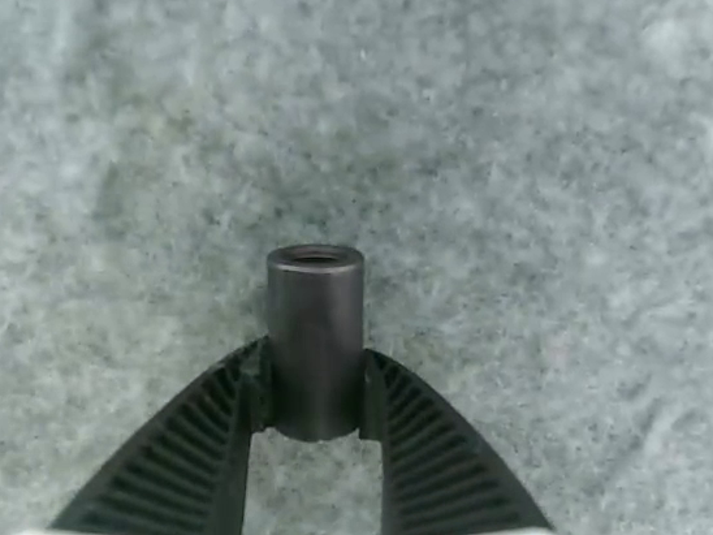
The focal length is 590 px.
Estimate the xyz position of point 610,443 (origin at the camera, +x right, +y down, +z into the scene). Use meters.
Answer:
(0.057, 0.039, 0.135)

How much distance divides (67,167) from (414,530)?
3.92 inches

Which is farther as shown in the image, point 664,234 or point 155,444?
point 664,234

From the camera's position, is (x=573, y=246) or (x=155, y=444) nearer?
(x=155, y=444)

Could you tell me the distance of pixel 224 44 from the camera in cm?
12.1

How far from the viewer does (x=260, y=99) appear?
0.12 metres

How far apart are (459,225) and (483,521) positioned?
63mm

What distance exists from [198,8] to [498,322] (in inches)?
3.60

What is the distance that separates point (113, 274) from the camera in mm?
127

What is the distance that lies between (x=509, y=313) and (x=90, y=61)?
0.339ft

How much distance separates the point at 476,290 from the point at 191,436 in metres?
0.07

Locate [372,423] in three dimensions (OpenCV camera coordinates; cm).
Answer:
(0.3, 3.0, 11.2)

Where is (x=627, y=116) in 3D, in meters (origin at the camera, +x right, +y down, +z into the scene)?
(0.056, -0.031, 0.125)

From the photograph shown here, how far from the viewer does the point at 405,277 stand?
128 mm

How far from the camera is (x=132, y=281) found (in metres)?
0.13

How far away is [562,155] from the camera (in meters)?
0.13

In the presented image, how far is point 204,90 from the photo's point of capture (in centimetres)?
12.2

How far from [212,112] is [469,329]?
0.07 metres

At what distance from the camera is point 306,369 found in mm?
111

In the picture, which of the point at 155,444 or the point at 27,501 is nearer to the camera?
the point at 155,444

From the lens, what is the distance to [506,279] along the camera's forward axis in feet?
0.42
